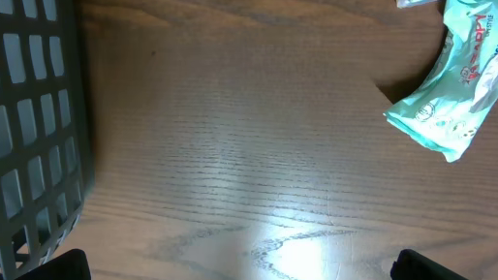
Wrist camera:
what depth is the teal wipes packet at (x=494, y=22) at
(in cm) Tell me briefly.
The teal wipes packet at (x=494, y=22) is at a depth of 19.7cm.
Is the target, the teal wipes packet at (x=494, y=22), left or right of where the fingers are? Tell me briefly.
The teal wipes packet at (x=494, y=22) lies to the gripper's right.
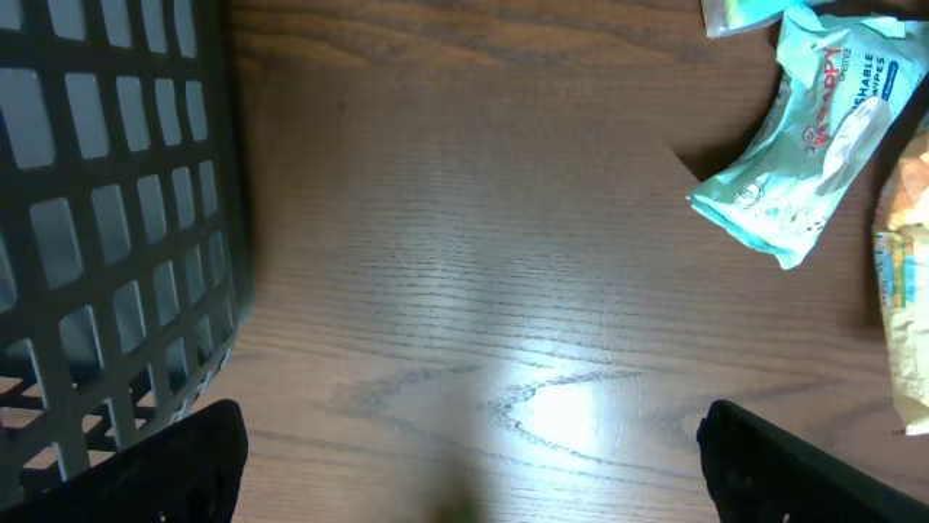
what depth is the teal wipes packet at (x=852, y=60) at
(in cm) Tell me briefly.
The teal wipes packet at (x=852, y=60) is at a depth of 19.7cm.
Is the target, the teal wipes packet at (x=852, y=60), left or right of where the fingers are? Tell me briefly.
The teal wipes packet at (x=852, y=60) lies to the gripper's right.
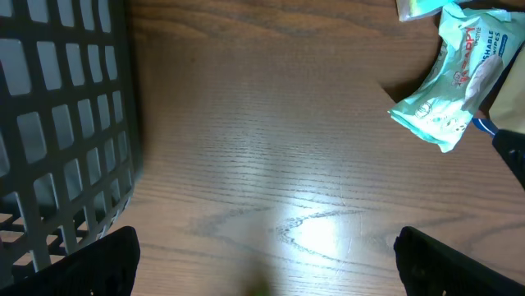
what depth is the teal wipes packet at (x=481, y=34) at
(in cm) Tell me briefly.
The teal wipes packet at (x=481, y=34) is at a depth of 19.7cm.
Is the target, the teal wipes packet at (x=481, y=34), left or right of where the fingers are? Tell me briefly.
The teal wipes packet at (x=481, y=34) lies to the gripper's right.
